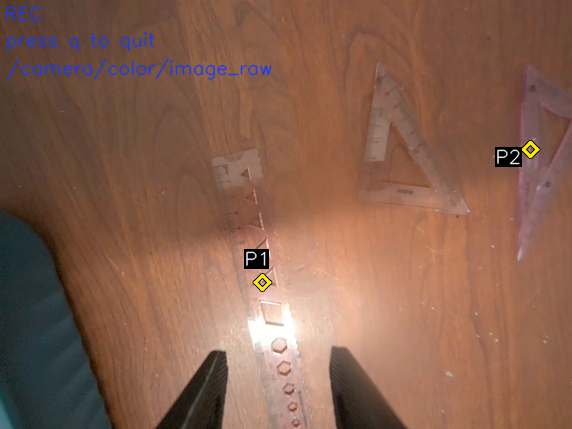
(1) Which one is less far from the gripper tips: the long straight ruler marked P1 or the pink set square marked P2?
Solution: long straight ruler
